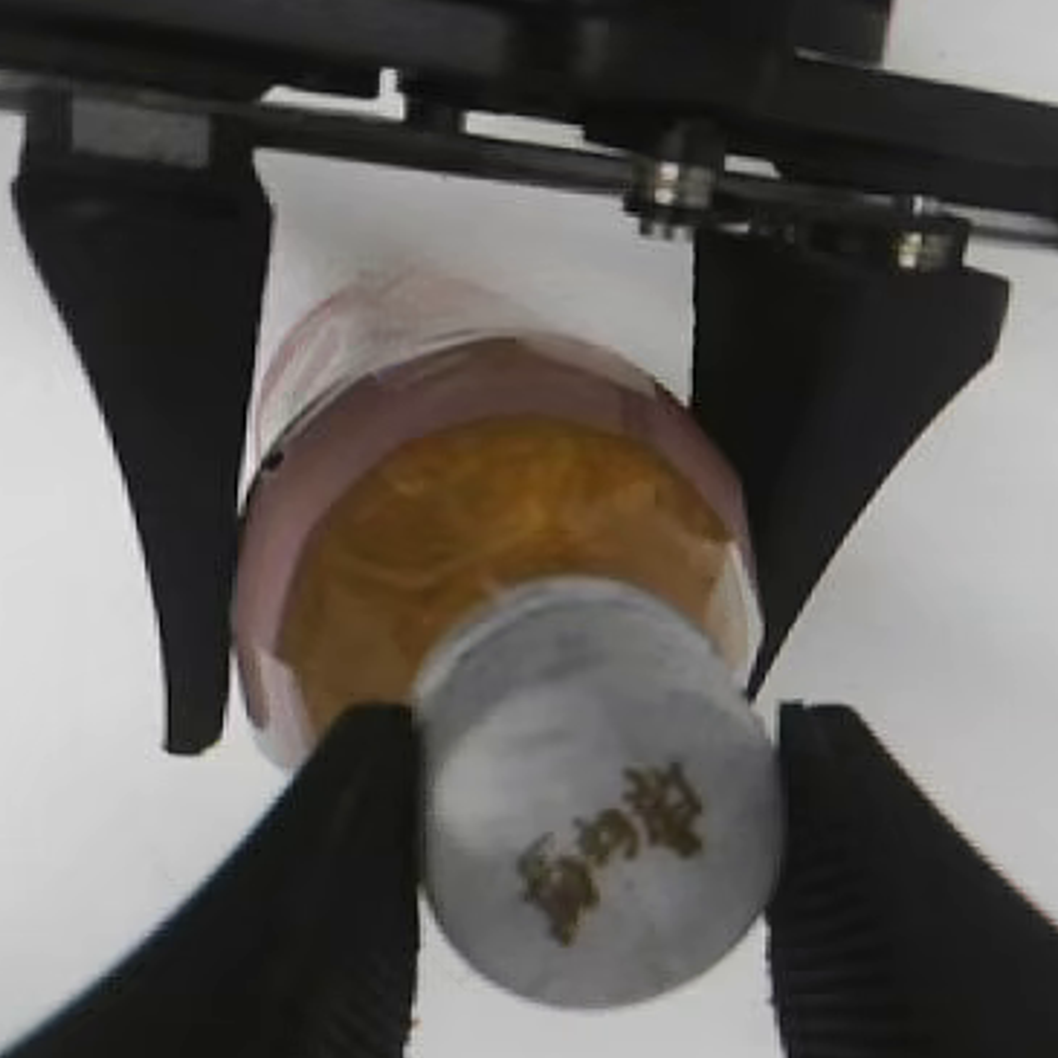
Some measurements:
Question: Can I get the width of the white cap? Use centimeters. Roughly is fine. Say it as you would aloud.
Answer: Three centimetres

